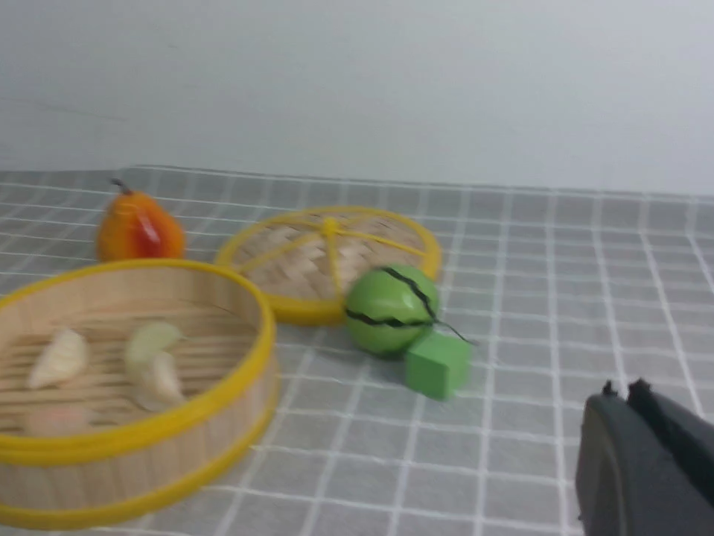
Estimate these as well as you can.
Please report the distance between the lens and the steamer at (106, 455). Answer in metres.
0.368
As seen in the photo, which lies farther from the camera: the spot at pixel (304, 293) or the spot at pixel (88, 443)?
spot at pixel (304, 293)
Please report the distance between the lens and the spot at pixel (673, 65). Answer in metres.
0.687
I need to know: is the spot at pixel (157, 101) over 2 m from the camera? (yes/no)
no
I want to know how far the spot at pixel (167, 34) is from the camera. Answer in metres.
0.770
